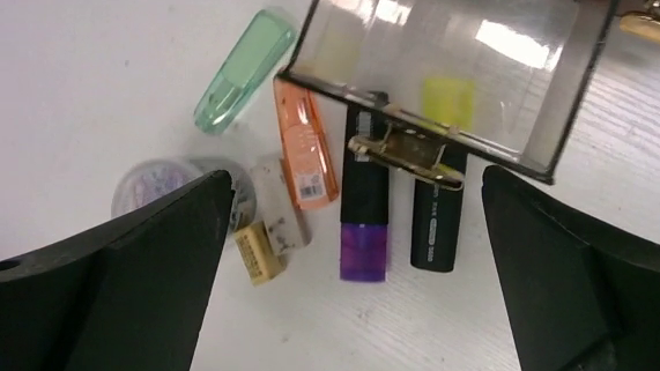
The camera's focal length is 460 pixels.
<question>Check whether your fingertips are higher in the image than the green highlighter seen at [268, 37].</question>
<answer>No.</answer>
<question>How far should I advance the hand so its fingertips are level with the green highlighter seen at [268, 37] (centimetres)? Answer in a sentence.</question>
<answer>The green highlighter seen at [268, 37] lies ahead of the gripper tips, along the gripper axis, by 13.0 cm.</answer>
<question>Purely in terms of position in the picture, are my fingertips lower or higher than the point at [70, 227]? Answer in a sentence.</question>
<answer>The fingertips are higher in the picture.</answer>
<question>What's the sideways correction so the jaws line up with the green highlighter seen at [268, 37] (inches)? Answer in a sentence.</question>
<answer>With respect to the gripper tips, the lateral displacement of the green highlighter seen at [268, 37] is 2.2 in to the left.</answer>
